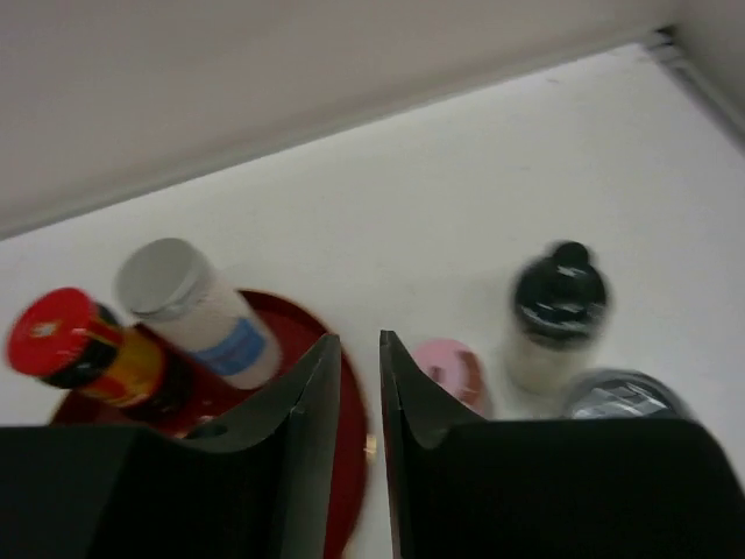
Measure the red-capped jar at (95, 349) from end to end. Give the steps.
Actual size: about 14.2 cm
Opposite edges: (19, 318), (190, 389)
Size in the image = sqrt((190 - 19)^2 + (389 - 318)^2) = 185 px
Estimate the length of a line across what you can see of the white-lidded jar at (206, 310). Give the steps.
Actual size: about 5.6 cm
Opposite edges: (175, 345), (229, 285)
Size in the image = sqrt((229 - 175)^2 + (345 - 285)^2) = 81 px
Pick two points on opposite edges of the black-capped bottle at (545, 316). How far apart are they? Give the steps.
Actual size: about 5.4 cm
Opposite edges: (511, 312), (605, 323)
Size in the image = sqrt((605 - 511)^2 + (323 - 312)^2) = 95 px
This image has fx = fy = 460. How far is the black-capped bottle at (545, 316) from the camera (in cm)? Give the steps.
Depth = focal length * actual size / size in the image = 460 * 5.4 / 95 = 26.1 cm
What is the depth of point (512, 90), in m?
0.54
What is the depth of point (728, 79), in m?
0.48
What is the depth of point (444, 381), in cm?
26.6
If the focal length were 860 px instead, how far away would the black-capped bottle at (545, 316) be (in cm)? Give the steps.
Depth = focal length * actual size / size in the image = 860 * 5.4 / 95 = 48.9 cm
